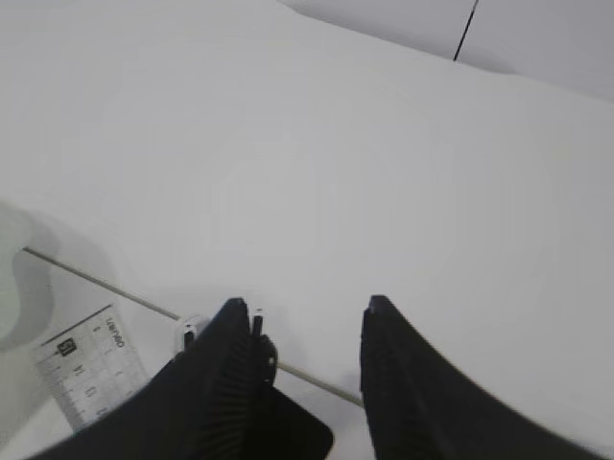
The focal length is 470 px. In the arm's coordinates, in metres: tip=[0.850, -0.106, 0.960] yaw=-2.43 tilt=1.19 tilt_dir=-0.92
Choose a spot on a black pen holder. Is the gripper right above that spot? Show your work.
Black pen holder: at (289, 432)
Spot straight below the gripper: (261, 441)
Error right in the picture ≈ 0.010 m
Error up in the picture ≈ 0.003 m
Picture right, in the arm's axes = (cos(yaw), sin(yaw)) = (cos(-2.43), sin(-2.43)) = (-0.757, -0.653)
Picture up, in the arm's axes = (-sin(yaw), cos(yaw)) = (0.653, -0.757)
Move = error right * picture right + error up * picture up = 0.010 * (-0.757, -0.653) + 0.003 * (0.653, -0.757) = (-0.006, -0.009) m
New position = tip + move = (0.850, -0.106) + (-0.006, -0.009) = (0.844, -0.115) m
Length of the move = sqrt((-0.006)^2 + (-0.009)^2) = 0.011 m
Lined up (within 0.02 m)? 0.011 < 0.02, so yes
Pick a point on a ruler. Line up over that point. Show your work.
Ruler: at (91, 375)
Spot straight below the gripper: (261, 441)
Error right in the picture ≈ -0.064 m
Error up in the picture ≈ 0.010 m
Picture right, in the arm's axes = (cos(yaw), sin(yaw)) = (cos(-2.43), sin(-2.43)) = (-0.757, -0.653)
Picture up, in the arm's axes = (-sin(yaw), cos(yaw)) = (0.653, -0.757)
Move = error right * picture right + error up * picture up = -0.064 * (-0.757, -0.653) + 0.010 * (0.653, -0.757) = (0.055, 0.034) m
New position = tip + move = (0.850, -0.106) + (0.055, 0.034) = (0.905, -0.072) m
Length of the move = sqrt(0.055^2 + 0.034^2) = 0.065 m
Lined up already (within 0.02 m)? 0.065 >= 0.02, so no
